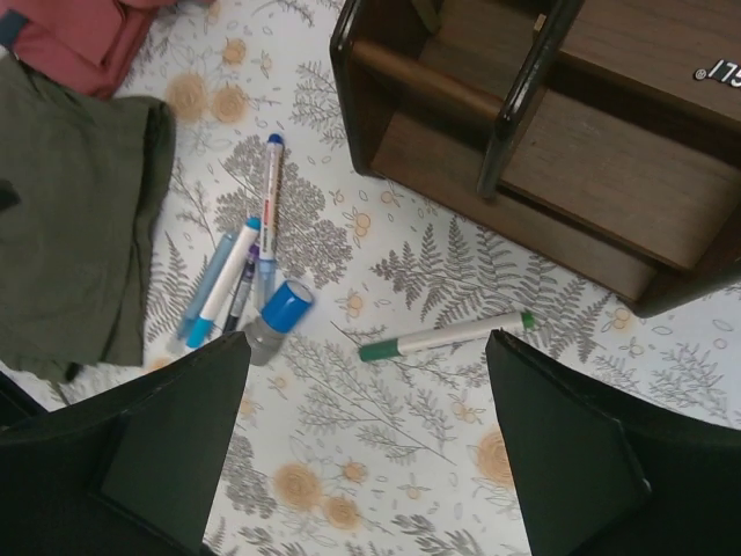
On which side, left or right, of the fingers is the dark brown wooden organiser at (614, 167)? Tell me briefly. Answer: Right, as far as I can tell.
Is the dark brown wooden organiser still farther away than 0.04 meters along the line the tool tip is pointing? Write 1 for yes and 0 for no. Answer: 1
